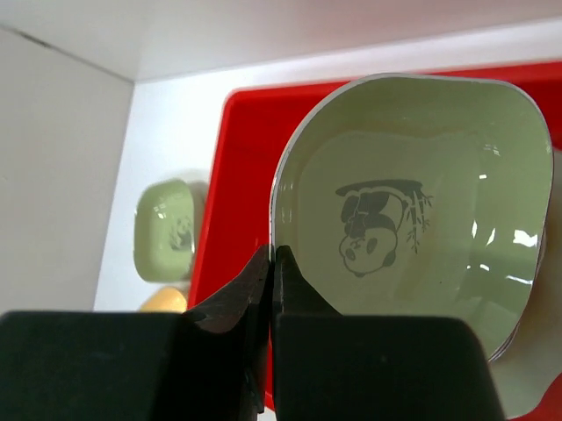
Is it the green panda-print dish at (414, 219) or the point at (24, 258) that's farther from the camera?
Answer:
point at (24, 258)
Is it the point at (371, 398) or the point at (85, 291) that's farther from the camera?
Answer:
point at (85, 291)
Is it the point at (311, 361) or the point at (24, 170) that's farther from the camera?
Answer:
point at (24, 170)
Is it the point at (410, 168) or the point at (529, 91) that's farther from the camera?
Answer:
point at (529, 91)
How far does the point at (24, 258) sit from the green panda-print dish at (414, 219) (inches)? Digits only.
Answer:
24.8
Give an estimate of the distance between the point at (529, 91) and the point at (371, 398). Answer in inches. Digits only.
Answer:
10.3
